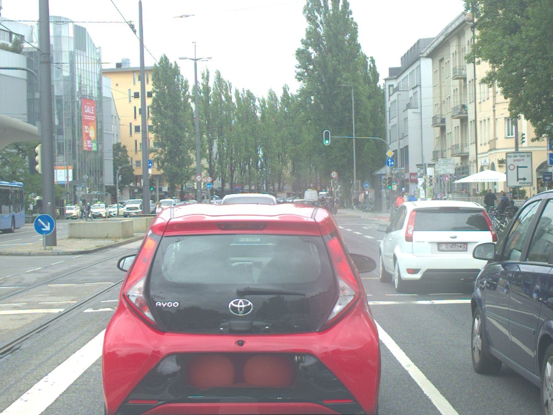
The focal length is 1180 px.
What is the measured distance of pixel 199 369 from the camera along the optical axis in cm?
651

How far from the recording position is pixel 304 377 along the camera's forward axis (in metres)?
6.45

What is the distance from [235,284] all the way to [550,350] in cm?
237

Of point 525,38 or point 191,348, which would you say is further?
point 525,38

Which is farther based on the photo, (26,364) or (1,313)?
(1,313)

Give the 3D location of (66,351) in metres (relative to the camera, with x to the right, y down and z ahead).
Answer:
(-2.05, 1.39, 11.55)

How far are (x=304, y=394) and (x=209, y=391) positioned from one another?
52 cm

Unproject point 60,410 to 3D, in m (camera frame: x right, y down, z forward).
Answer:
(-1.53, 1.42, 8.35)

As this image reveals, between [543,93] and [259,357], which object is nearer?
[259,357]

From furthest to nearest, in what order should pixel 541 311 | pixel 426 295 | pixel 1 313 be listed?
pixel 426 295 > pixel 1 313 > pixel 541 311

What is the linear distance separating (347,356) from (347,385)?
16 centimetres

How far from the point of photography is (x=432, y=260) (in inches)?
702

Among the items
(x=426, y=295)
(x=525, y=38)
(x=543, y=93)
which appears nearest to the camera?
(x=426, y=295)

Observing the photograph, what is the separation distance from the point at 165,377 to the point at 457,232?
1188 centimetres

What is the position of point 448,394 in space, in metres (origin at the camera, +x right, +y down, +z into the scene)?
(1.32, 1.43, 9.13)

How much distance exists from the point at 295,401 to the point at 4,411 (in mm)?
2767

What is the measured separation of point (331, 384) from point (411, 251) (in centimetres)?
1173

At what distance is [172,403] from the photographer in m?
6.42

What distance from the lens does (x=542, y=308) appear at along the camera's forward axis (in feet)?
25.2

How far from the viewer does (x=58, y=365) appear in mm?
10422

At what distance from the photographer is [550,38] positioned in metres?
38.8

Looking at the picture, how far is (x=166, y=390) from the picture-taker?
654cm

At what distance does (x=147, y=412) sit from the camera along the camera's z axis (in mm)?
6405
